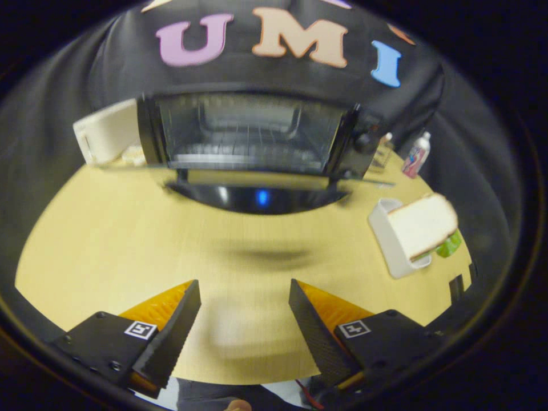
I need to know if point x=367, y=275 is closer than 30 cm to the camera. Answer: yes
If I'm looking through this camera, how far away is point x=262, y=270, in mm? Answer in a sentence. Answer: The range from the camera to point x=262, y=270 is 206 mm.
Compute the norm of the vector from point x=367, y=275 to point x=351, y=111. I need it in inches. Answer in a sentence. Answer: The distance from point x=367, y=275 to point x=351, y=111 is 9.7 in.
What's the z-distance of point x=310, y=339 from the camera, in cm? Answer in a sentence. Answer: The distance from the camera to point x=310, y=339 is 8.1 cm.
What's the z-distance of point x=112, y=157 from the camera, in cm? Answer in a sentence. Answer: The camera is separated from point x=112, y=157 by 30.4 cm.
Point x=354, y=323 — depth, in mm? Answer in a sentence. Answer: The depth of point x=354, y=323 is 69 mm.
